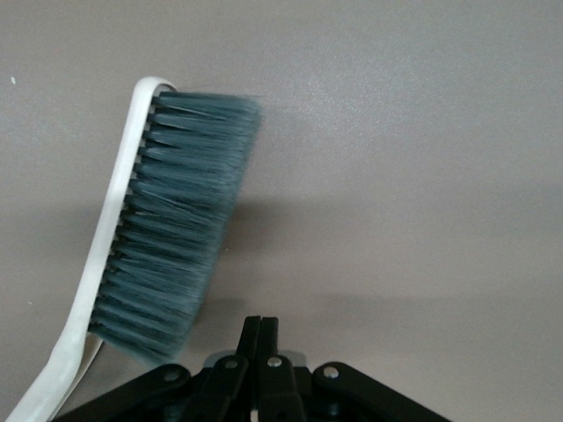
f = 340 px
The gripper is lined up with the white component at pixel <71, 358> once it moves 10.1 centimeters to the left and 1.9 centimeters down.
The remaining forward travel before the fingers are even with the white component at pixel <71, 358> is 1.4 centimeters.
